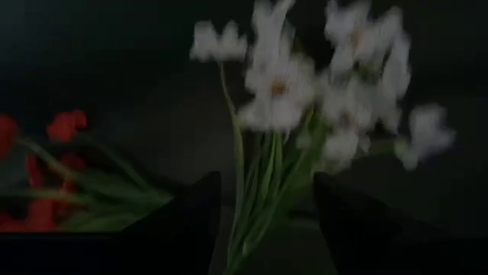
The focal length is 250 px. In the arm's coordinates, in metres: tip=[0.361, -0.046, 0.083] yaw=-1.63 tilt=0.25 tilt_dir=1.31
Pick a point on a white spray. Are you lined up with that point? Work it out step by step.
White spray: at (306, 91)
Going straight down, the gripper lands at: (288, 130)
Offset right in the picture ≈ 0.010 m
Offset up in the picture ≈ 0.030 m
Picture right, in the arm's axes = (cos(yaw), sin(yaw)) = (cos(-1.63), sin(-1.63)) = (-0.059, -0.998)
Picture up, in the arm's axes = (-sin(yaw), cos(yaw)) = (0.998, -0.059)
Move = offset right × picture right + offset up × picture up = 0.010 × (-0.059, -0.998) + 0.030 × (0.998, -0.059) = (0.029, -0.012) m
Target = tip + move = (0.361, -0.046) + (0.029, -0.012) = (0.390, -0.058) m
Length of the move = √(0.029² + (-0.012)²) = 0.031 m
Lined up (within 0.02 m)? 0.031 ≥ 0.02, so no
